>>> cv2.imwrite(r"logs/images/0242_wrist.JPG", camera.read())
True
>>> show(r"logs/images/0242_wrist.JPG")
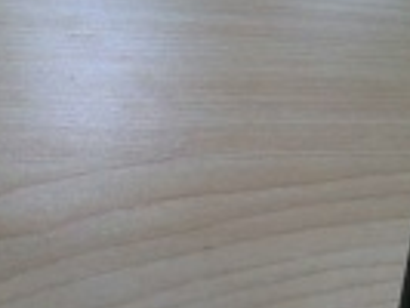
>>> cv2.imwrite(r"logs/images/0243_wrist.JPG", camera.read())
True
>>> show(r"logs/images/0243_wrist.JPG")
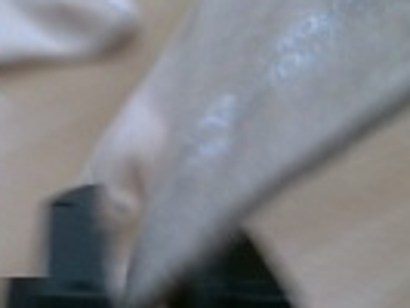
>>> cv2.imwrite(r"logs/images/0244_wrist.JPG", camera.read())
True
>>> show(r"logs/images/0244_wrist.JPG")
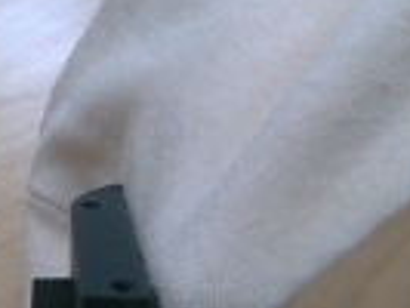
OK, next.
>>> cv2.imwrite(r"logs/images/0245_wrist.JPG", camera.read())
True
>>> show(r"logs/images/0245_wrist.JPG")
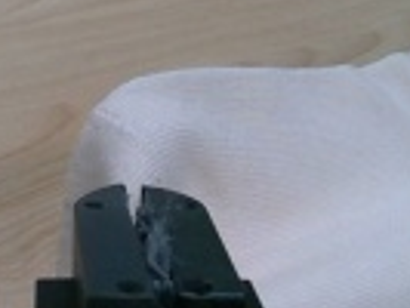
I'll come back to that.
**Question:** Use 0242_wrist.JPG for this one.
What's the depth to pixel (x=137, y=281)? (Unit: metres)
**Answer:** Estimated at 0.146 metres.

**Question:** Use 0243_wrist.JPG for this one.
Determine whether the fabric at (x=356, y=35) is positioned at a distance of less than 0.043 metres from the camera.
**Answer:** No

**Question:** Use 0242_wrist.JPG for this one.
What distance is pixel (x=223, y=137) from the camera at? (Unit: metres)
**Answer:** Looks like 0.192 metres.

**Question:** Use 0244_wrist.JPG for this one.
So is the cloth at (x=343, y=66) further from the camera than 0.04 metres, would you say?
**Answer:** Yes

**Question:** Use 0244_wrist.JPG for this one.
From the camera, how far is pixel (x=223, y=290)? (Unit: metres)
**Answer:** Looks like 0.083 metres.

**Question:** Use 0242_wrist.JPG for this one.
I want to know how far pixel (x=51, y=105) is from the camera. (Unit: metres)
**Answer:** It's roughly 0.182 metres from the lens.

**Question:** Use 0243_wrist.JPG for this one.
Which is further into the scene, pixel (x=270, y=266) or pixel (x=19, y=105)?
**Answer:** The farther one is pixel (x=19, y=105).

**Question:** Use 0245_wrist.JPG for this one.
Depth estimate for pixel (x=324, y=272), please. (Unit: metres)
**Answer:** Close to 0.134 metres.

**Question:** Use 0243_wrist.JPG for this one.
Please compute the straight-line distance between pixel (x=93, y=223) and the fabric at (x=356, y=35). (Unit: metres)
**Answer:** Roughly 0.043 metres.

